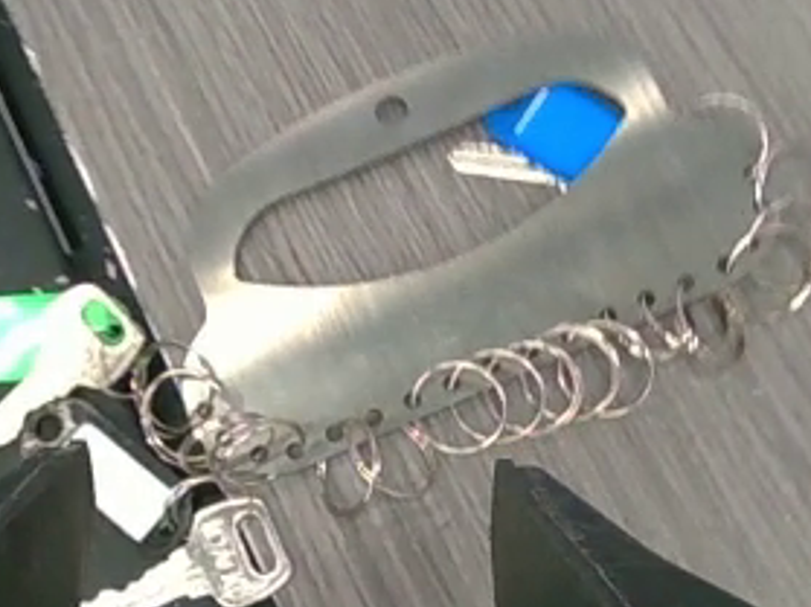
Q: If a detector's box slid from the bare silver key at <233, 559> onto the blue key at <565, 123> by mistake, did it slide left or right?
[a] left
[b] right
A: [b]
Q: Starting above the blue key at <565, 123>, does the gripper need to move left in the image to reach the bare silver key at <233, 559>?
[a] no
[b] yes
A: [b]
